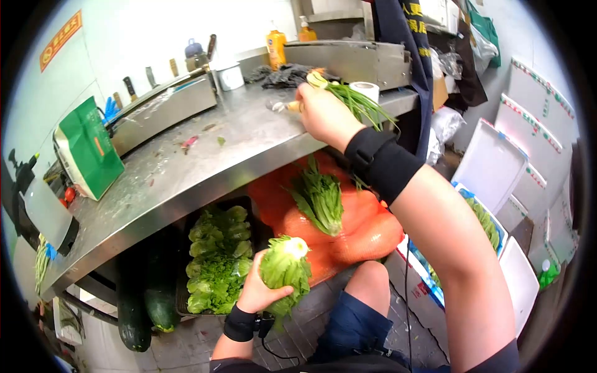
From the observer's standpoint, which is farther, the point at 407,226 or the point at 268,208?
the point at 268,208

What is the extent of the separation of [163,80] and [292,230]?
0.924 meters

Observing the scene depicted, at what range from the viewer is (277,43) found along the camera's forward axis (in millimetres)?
671

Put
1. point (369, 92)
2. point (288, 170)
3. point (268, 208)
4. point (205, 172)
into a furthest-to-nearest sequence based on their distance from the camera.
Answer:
point (268, 208) → point (288, 170) → point (369, 92) → point (205, 172)

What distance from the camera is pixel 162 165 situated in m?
0.351

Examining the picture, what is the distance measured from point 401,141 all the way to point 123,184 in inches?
36.03

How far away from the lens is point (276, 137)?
33.3 cm

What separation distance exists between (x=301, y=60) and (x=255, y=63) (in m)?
0.239

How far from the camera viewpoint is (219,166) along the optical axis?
0.303 metres

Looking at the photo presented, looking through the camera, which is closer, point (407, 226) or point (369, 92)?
point (407, 226)

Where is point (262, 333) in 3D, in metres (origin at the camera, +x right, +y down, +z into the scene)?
(-0.071, 0.340, 0.344)

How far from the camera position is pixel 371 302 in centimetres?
40.5

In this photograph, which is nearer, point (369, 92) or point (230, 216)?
point (369, 92)

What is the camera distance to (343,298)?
1.498ft

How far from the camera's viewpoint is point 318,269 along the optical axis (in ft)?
2.004

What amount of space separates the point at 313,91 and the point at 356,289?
1.557 ft

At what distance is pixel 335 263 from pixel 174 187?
541mm

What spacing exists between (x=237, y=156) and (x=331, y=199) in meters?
0.333

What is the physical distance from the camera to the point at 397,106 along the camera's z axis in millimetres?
419

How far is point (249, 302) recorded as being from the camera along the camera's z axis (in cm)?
32.3

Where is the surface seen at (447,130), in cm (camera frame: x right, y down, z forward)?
(85.9, -31.5, 77.1)

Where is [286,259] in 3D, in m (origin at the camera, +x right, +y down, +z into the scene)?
(-0.010, 0.126, 0.318)

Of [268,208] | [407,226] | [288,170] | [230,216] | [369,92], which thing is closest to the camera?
[407,226]
